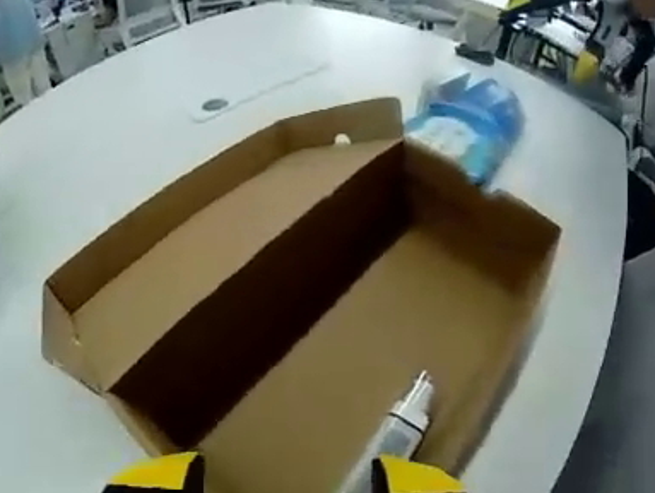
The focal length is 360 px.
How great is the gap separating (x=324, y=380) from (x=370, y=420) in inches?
1.75

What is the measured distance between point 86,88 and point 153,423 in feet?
2.59

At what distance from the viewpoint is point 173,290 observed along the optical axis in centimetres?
21.1

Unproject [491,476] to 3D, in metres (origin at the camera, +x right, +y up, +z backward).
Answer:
(0.126, -0.160, -0.203)

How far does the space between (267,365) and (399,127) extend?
0.23m

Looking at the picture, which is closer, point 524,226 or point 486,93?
point 524,226

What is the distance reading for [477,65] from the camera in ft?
2.32

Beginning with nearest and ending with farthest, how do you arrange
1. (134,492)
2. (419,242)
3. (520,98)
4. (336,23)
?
(134,492), (419,242), (520,98), (336,23)

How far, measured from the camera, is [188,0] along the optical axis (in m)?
2.45

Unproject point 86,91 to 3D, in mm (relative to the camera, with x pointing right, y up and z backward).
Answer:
(-513, 366, -614)

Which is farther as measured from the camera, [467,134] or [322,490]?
[467,134]

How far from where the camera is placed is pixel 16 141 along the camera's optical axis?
50.8 cm

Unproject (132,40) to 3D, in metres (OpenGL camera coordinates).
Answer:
(-1.279, 1.493, -1.940)

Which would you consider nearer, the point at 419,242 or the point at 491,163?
the point at 419,242

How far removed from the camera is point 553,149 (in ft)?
1.62

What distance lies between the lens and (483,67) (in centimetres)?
70.3

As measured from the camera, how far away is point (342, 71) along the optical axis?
60.5 cm

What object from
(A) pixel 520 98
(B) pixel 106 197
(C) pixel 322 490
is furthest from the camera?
(A) pixel 520 98

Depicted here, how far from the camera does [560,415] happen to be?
232 millimetres

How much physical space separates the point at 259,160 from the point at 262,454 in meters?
0.29

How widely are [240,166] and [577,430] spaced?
408 mm

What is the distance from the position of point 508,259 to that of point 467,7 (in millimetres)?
2232

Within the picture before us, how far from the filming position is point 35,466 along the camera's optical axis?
0.580 feet
